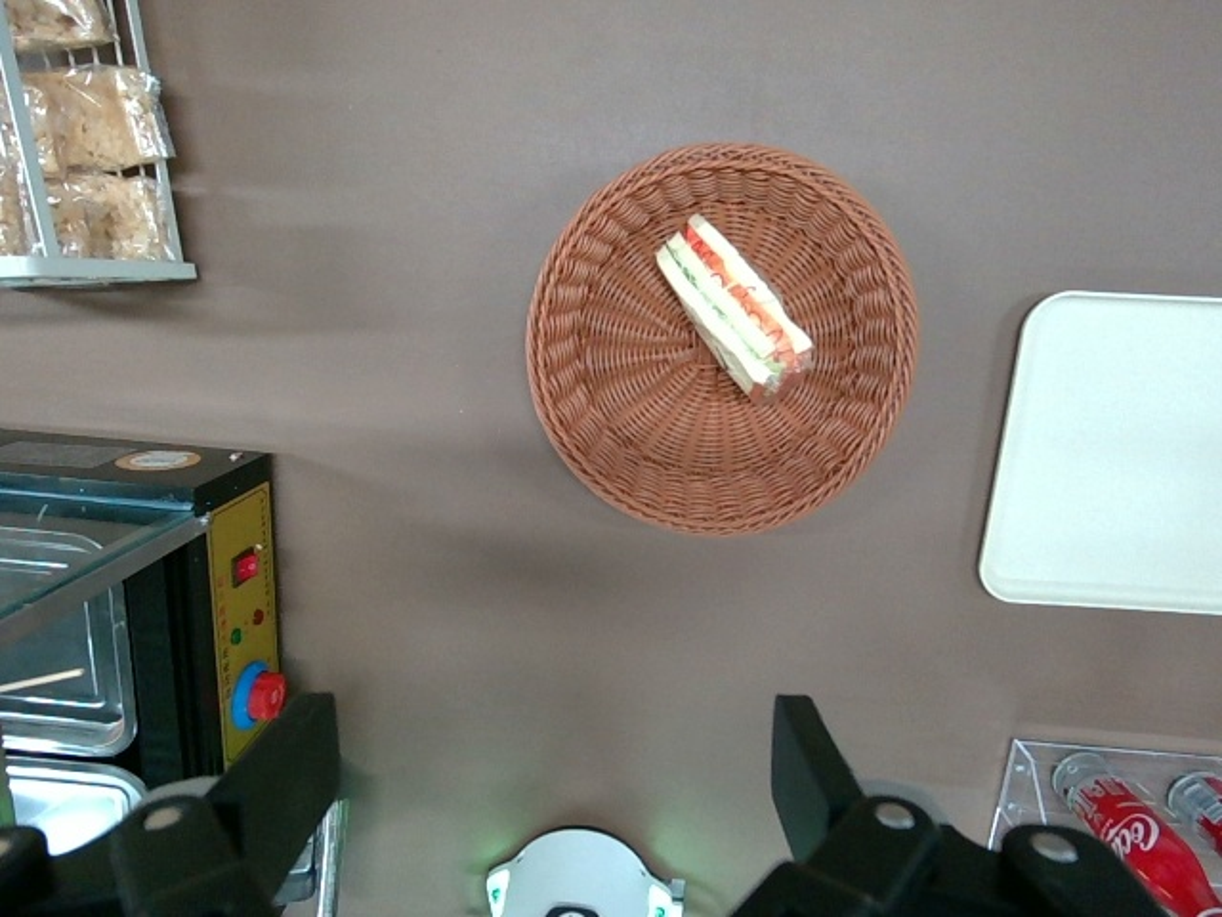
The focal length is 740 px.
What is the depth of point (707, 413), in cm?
61.5
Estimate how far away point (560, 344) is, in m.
0.59
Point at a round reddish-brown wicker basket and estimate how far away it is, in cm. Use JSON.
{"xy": [611, 419], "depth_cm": 62.1}
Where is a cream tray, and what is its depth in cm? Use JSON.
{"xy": [1110, 461], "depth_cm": 61.5}
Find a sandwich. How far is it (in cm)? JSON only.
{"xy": [737, 304], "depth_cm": 50.6}
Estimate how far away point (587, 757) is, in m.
0.72
